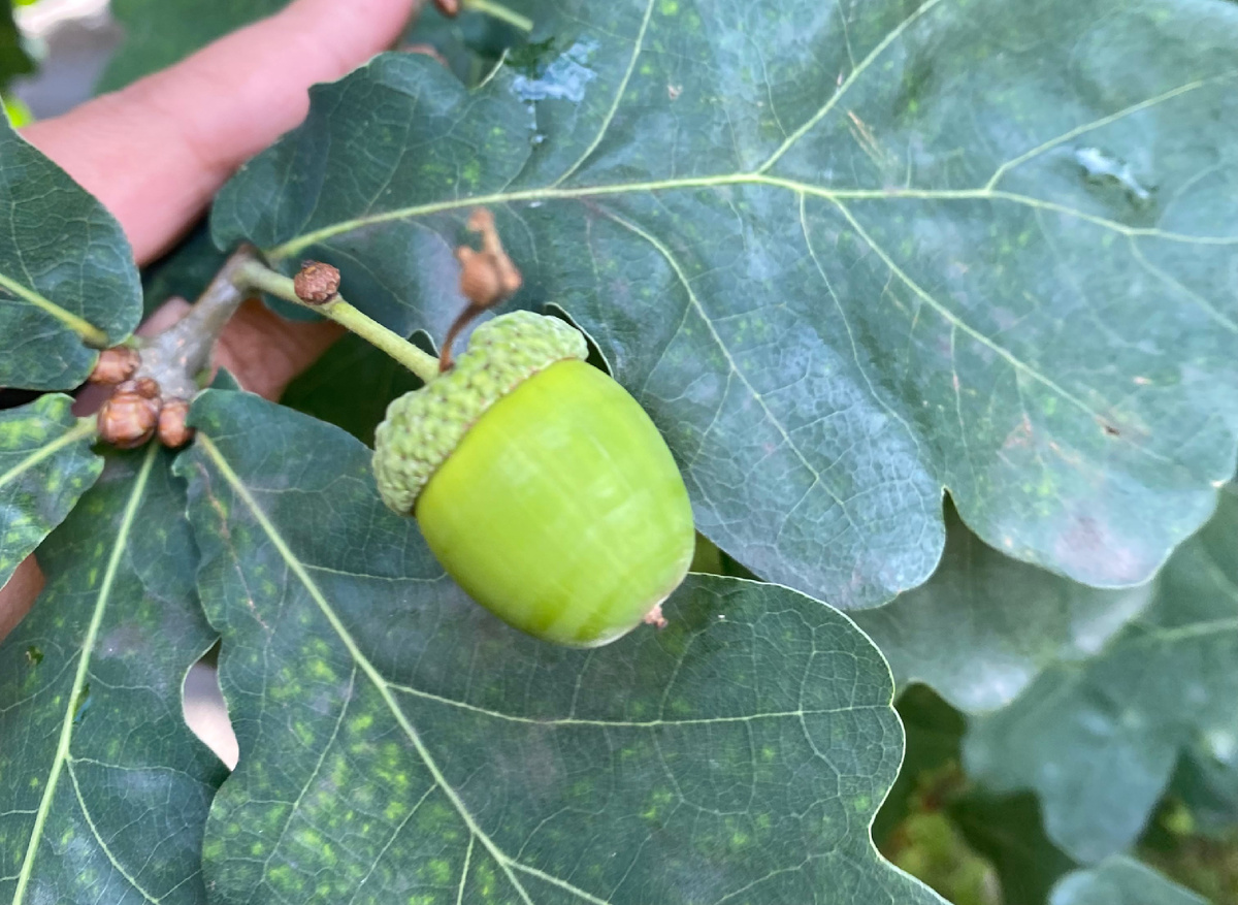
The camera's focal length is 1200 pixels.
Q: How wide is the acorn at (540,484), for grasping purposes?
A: 20 millimeters
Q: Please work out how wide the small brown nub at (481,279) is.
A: 4 millimeters
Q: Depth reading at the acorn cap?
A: 96 millimeters
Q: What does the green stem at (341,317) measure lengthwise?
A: 19 millimeters
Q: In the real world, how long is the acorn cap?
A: 20 millimeters
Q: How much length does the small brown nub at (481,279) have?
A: 11 millimeters
